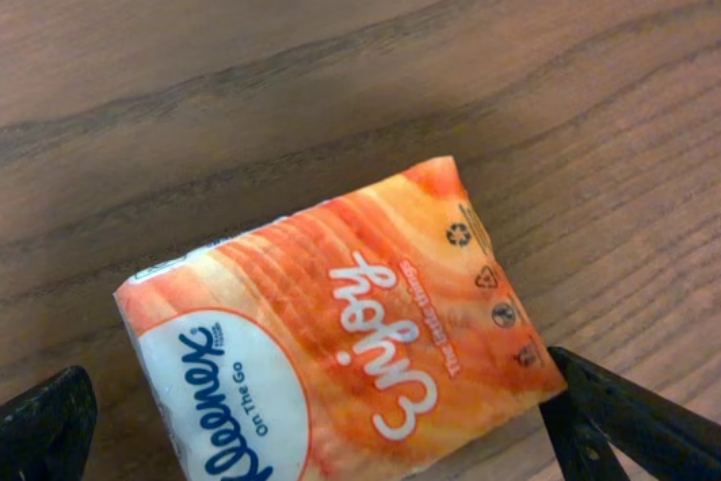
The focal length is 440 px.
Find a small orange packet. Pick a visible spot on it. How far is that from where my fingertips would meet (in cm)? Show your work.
Where the fingertips would meet: pixel (302, 398), depth ~ 9.5 cm
Small orange packet: pixel (339, 346), depth ~ 8.3 cm
Ahead = object depth - fingertip depth = 8.3 - 9.5 = -1.2 cm
Right of the fingertips ~ 0.7 cm
Down from the fingertips ~ -1.4 cm
Straight-line distance = sqrt(ahead**2 + right**2 + down**2) = sqrt((-1.2)**2 + 0.7**2 + (-1.4)**2) = 2.0 cm
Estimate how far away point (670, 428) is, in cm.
6.1
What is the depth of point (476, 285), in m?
0.09
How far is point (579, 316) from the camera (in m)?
0.12
